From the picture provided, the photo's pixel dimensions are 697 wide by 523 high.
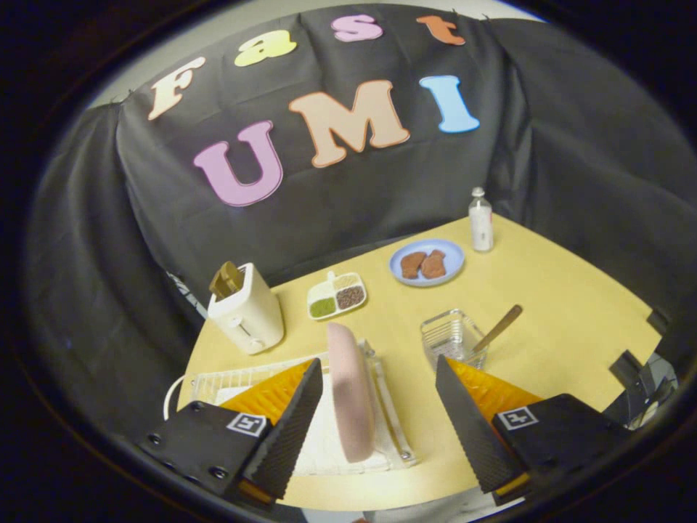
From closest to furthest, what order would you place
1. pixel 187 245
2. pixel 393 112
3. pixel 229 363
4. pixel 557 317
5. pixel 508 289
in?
pixel 557 317
pixel 508 289
pixel 229 363
pixel 393 112
pixel 187 245

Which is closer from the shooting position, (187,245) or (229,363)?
(229,363)

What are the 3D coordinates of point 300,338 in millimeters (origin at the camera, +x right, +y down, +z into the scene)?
(-119, 208, 537)

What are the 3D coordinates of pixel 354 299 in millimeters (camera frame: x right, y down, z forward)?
(14, 108, 583)

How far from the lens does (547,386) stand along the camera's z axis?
0.733 ft

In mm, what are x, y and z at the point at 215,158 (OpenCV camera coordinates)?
(-474, -408, 656)

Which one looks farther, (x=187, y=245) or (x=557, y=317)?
(x=187, y=245)

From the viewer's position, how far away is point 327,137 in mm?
706

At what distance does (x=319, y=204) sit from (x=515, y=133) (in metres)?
0.930

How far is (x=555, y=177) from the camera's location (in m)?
0.713

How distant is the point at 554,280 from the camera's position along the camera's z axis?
1.333 feet

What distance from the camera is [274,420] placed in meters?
0.073

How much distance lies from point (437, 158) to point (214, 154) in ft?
2.690

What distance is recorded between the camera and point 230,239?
827 mm

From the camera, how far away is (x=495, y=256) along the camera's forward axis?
565 mm

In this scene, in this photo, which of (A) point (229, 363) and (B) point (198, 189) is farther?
(B) point (198, 189)

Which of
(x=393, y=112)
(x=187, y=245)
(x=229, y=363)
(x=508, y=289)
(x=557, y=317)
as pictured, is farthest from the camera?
(x=187, y=245)

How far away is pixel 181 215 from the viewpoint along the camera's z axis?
2.353 feet

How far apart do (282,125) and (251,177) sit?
0.758 feet

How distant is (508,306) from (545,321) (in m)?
0.095

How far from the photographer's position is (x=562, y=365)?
23.6 centimetres

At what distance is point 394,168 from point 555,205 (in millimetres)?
812

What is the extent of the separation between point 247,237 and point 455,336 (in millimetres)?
785
